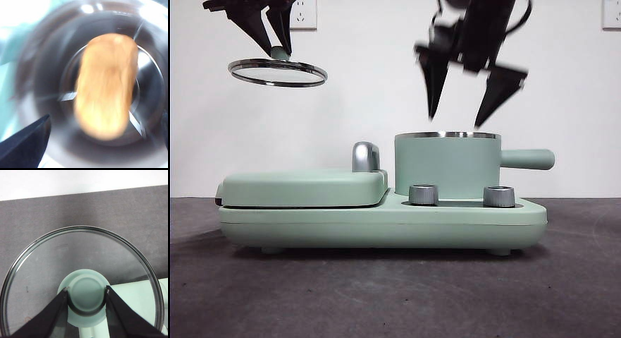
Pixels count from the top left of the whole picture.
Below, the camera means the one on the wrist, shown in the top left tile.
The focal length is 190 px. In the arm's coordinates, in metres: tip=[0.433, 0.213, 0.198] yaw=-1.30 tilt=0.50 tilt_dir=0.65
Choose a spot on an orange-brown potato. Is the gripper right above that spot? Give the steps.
Orange-brown potato: at (107, 85)
Going straight down, the gripper lands at: (113, 115)
Gap right in the picture ≈ -0.006 m
Gap up in the picture ≈ 0.024 m
Picture right, in the arm's axes = (cos(yaw), sin(yaw)) = (cos(-1.30), sin(-1.30)) = (0.267, -0.964)
Picture up, in the arm's axes = (-sin(yaw), cos(yaw)) = (0.964, 0.267)
Move = gap right · picture right + gap up · picture up = -0.006 · (0.267, -0.964) + 0.024 · (0.964, 0.267) = (0.022, 0.012) m
Goal = tip + move = (0.433, 0.213) + (0.022, 0.012) = (0.455, 0.225) m
Length of the move = √(0.022² + 0.012²) = 0.025 m
Lined up (within 0.02 m)? 0.025 ≥ 0.02, so no
